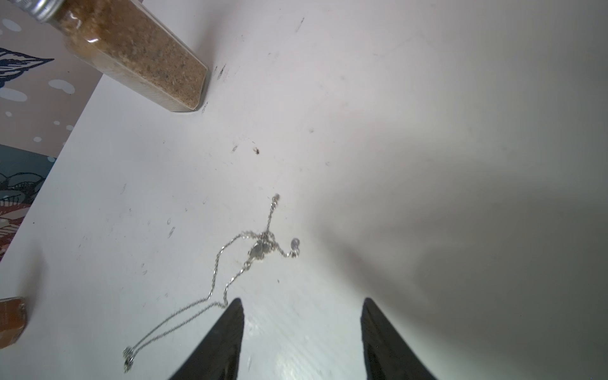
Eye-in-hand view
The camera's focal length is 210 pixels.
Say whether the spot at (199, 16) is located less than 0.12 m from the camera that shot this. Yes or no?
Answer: No.
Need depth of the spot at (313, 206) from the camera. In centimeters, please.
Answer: 15 cm.
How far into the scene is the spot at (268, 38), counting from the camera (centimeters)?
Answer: 20 cm.
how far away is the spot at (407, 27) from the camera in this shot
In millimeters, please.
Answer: 147 mm.
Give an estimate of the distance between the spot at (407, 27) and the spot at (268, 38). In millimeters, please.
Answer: 118 mm.
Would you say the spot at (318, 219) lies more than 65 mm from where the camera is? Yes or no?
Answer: Yes.
